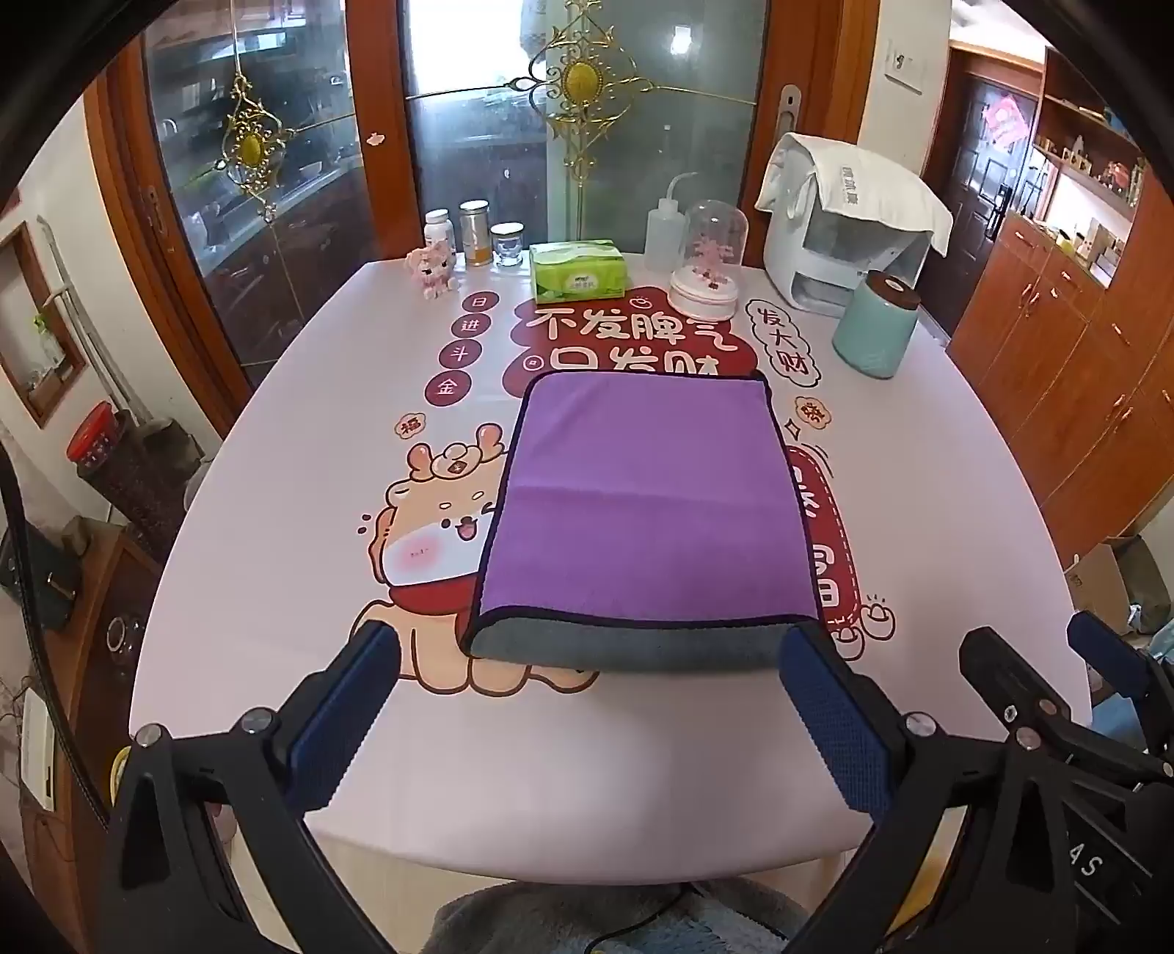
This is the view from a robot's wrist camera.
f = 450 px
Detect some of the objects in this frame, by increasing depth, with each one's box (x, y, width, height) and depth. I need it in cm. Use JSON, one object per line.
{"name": "purple towel", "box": [464, 371, 354, 300], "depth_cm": 39.5}
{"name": "white cloth", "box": [755, 133, 198, 123], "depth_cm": 44.1}
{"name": "white plastic appliance", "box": [757, 134, 195, 183], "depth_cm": 46.2}
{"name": "teal canister", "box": [832, 271, 89, 108], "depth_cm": 50.4}
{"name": "pink figurine", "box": [693, 238, 39, 52], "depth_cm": 55.2}
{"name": "green tissue pack", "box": [530, 240, 98, 65], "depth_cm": 58.2}
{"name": "pink figurine", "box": [406, 240, 51, 60], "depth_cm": 59.8}
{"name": "white bottle", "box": [643, 172, 54, 101], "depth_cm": 62.8}
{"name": "white bottle", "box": [423, 208, 33, 45], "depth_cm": 64.5}
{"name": "small jar", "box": [490, 222, 34, 45], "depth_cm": 66.4}
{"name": "small jar", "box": [459, 200, 33, 66], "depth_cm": 67.2}

